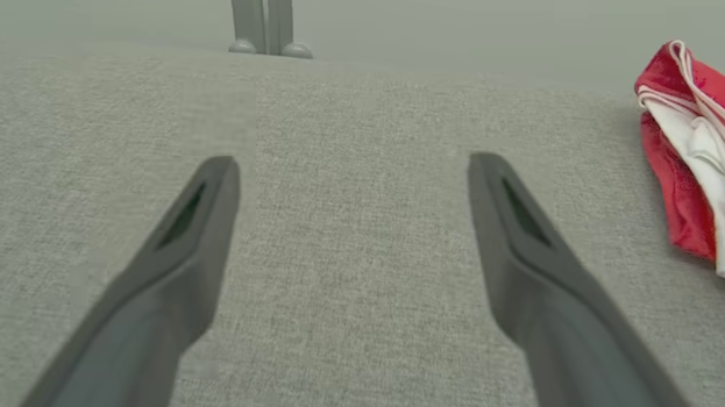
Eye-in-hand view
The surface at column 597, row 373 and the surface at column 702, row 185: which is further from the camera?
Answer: the surface at column 702, row 185
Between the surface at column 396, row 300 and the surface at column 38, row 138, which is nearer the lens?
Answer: the surface at column 396, row 300
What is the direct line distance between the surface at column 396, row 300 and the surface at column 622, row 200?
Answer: 13.1 centimeters
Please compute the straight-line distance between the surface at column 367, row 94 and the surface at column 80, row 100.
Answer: 17.5 centimeters
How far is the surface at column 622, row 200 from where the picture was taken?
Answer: 28.7 centimeters
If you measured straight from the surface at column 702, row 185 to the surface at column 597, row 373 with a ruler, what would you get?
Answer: 22.3 centimeters
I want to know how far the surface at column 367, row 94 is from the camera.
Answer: 35.8 centimeters
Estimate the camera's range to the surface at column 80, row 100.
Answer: 33.1 centimeters
